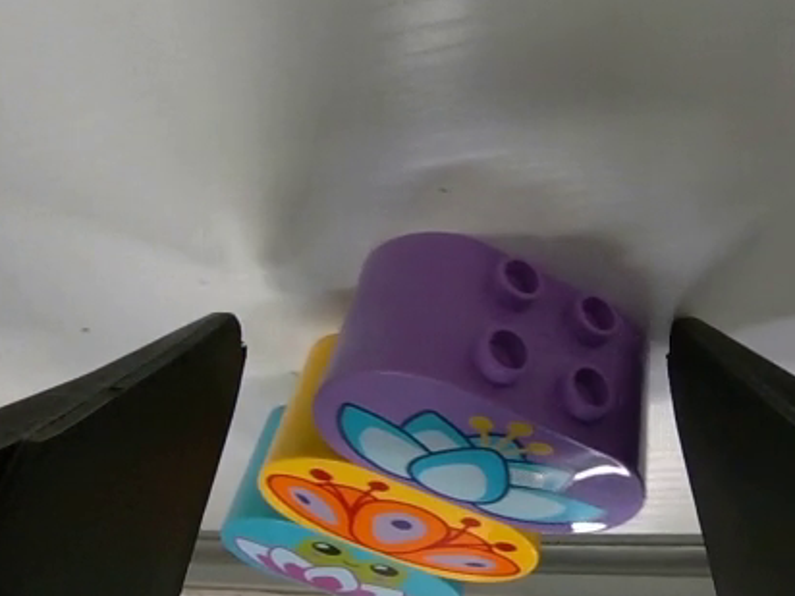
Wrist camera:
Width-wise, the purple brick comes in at 5.5 cm.
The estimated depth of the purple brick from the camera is 11.8 cm.
